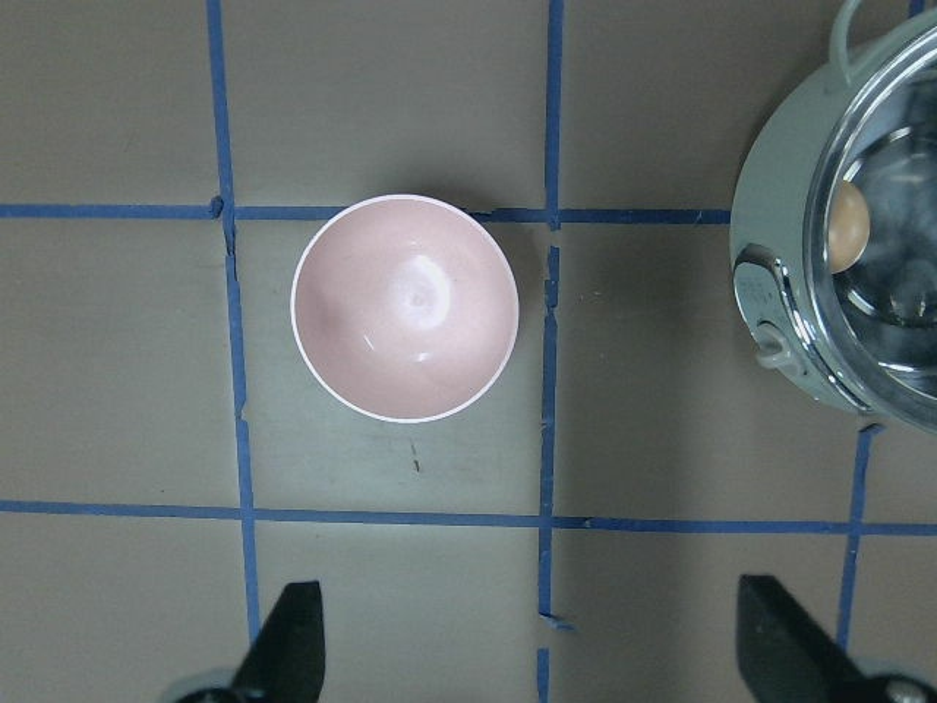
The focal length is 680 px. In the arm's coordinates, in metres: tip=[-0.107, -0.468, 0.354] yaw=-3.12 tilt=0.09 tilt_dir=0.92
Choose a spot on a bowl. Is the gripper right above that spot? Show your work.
Bowl: at (404, 311)
Going straight down, the gripper lands at: (515, 346)
Gap right in the image ~ -0.082 m
Gap up in the image ~ 0.028 m
Image right, in the arm's axes = (cos(yaw), sin(yaw)) = (cos(-3.12), sin(-3.12)) = (-1.000, -0.022)
Image up, in the arm's axes = (-sin(yaw), cos(yaw)) = (0.022, -1.000)
Move = gap right * image right + gap up * image up = -0.082 * (-1.000, -0.022) + 0.028 * (0.022, -1.000) = (0.083, -0.026) m
Goal = tip + move = (-0.107, -0.468) + (0.083, -0.026) = (-0.024, -0.494) m
Distance to move = sqrt(0.083**2 + (-0.026)**2) = 0.087 m
Lined up (within 0.02 m)? 0.087 >= 0.02, so no
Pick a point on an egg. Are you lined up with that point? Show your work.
Egg: at (851, 226)
Going straight down, the gripper lands at: (515, 346)
Gap right in the image ~ 0.204 m
Gap up in the image ~ 0.086 m
Image right, in the arm's axes = (cos(yaw), sin(yaw)) = (cos(-3.12), sin(-3.12)) = (-1.000, -0.022)
Image up, in the arm's axes = (-sin(yaw), cos(yaw)) = (0.022, -1.000)
Move = gap right * image right + gap up * image up = 0.204 * (-1.000, -0.022) + 0.086 * (0.022, -1.000) = (-0.202, -0.090) m
Goal = tip + move = (-0.107, -0.468) + (-0.202, -0.090) = (-0.309, -0.558) m
Distance to move = sqrt((-0.202)**2 + (-0.090)**2) = 0.221 m
Lined up (within 0.02 m)? 0.221 >= 0.02, so no
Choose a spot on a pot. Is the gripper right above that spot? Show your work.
Pot: at (851, 333)
Going straight down, the gripper lands at: (515, 346)
Gap right in the image ~ 0.183 m
Gap up in the image ~ 0.028 m
Image right, in the arm's axes = (cos(yaw), sin(yaw)) = (cos(-3.12), sin(-3.12)) = (-1.000, -0.022)
Image up, in the arm's axes = (-sin(yaw), cos(yaw)) = (0.022, -1.000)
Move = gap right * image right + gap up * image up = 0.183 * (-1.000, -0.022) + 0.028 * (0.022, -1.000) = (-0.182, -0.032) m
Goal = tip + move = (-0.107, -0.468) + (-0.182, -0.032) = (-0.289, -0.500) m
Distance to move = sqrt((-0.182)**2 + (-0.032)**2) = 0.185 m
Lined up (within 0.02 m)? 0.185 >= 0.02, so no
